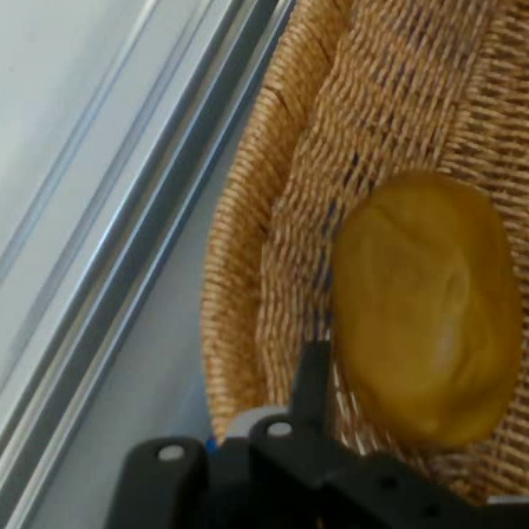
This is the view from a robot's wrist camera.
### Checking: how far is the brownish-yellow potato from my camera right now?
~9.7 inches

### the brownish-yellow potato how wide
~2.3 inches

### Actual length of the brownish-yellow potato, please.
~3.4 inches

